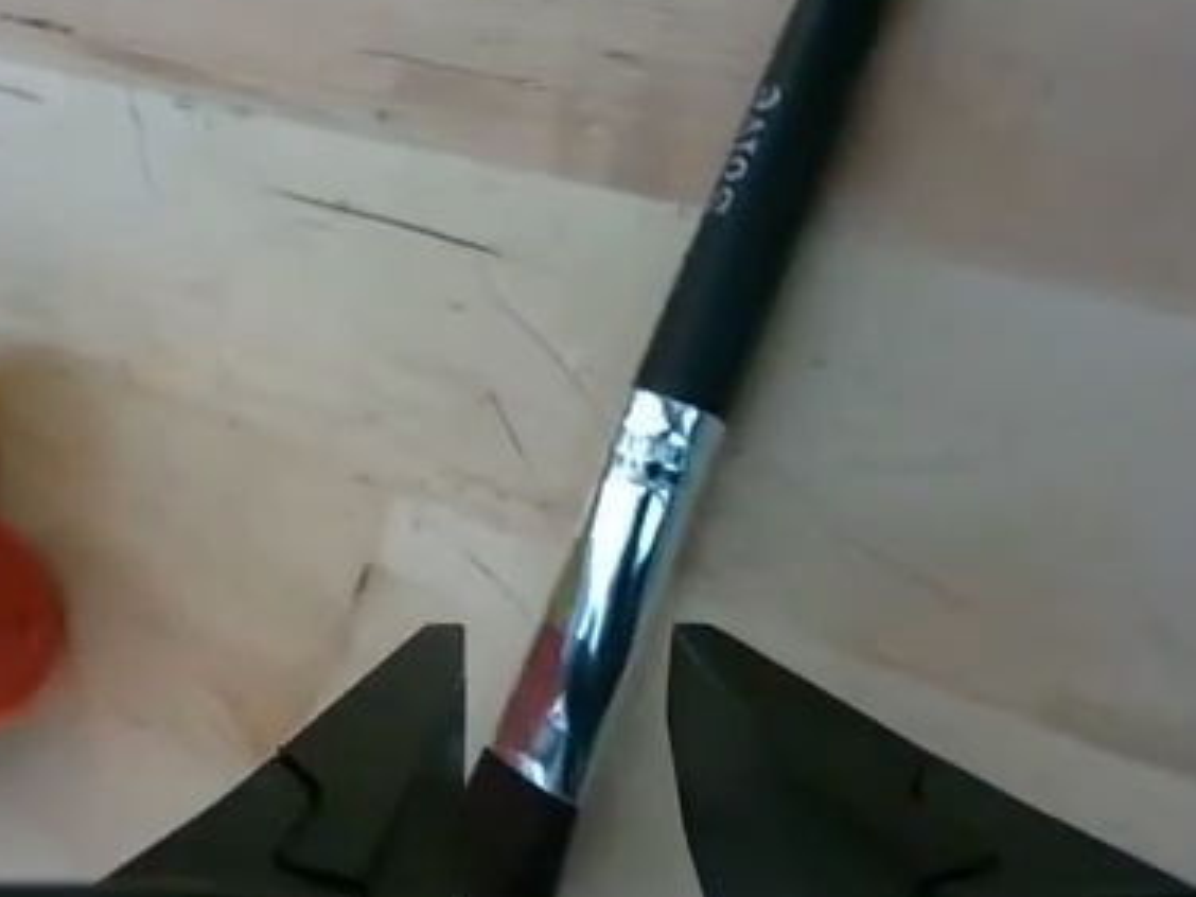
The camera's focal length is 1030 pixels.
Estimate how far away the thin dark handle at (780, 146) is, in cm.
11.6
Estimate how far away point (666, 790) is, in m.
0.12
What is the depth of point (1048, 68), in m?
0.12
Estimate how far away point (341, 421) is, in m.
0.14
